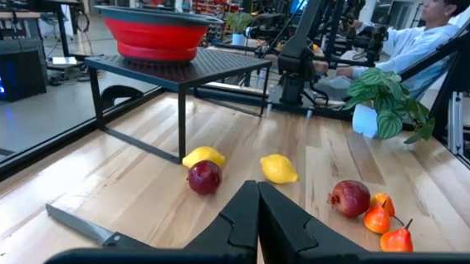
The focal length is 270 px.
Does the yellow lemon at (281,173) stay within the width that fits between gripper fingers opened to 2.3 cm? no
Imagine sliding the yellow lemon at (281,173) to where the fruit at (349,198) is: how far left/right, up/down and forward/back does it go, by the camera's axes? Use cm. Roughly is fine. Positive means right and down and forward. +8, +3, -6
